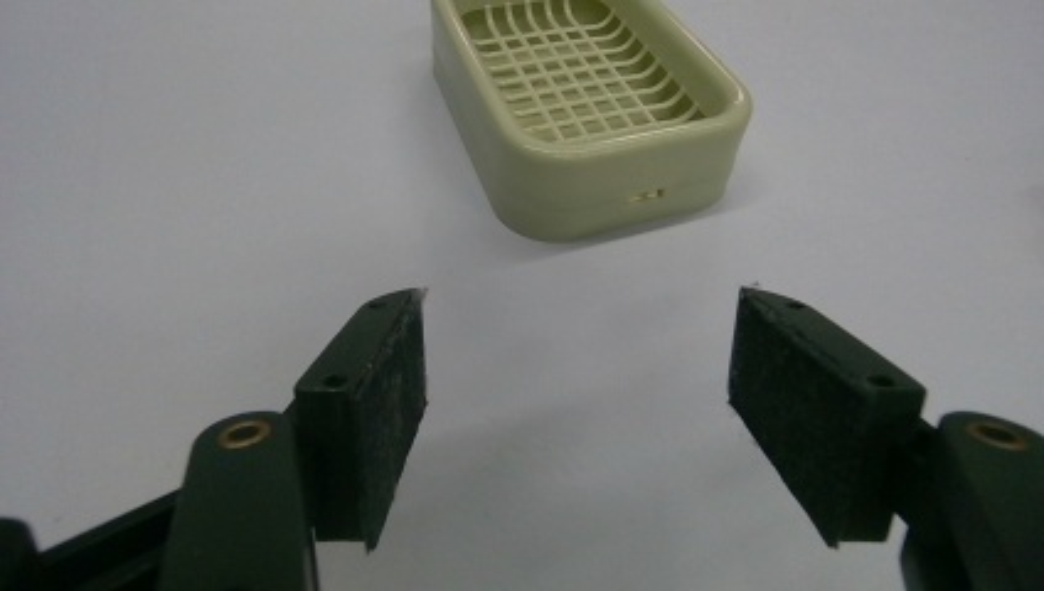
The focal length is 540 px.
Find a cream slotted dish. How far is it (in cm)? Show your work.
Location: (589, 104)
Edge pixels: (454, 120), (749, 120)
Size in pixels = 749 - 454 = 295 px
Physical size ≈ 10.0 cm
Distance = focal length × physical size / size in pixels = 540 × 10.0 / 295 = 18.3 cm
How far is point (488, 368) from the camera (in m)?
0.145
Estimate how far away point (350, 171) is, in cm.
18.9
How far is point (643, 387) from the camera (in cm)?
14.3
